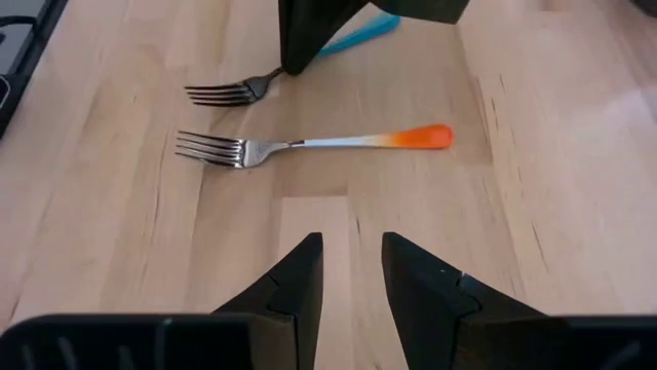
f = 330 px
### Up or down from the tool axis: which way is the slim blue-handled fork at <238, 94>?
Up

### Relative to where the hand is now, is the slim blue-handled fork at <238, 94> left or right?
Left

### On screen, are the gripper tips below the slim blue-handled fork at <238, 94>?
Yes

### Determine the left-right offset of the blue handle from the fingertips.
Right 3.5 centimetres

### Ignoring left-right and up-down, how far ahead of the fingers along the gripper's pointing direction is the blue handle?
~19.2 centimetres

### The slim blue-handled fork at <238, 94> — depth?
~23.4 centimetres

